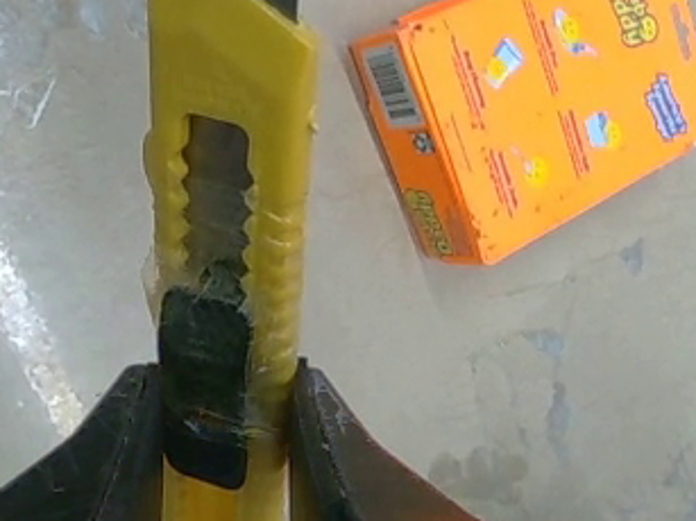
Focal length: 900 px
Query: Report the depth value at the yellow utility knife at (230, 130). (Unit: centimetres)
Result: 11.1 centimetres
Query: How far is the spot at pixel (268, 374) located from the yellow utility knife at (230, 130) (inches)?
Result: 1.6 inches
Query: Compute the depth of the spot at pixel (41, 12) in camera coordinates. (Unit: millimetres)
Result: 319 millimetres
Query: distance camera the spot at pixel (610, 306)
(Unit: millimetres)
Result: 473 millimetres
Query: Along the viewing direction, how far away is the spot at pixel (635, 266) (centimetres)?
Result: 48.1 centimetres
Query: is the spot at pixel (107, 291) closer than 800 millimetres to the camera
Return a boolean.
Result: true
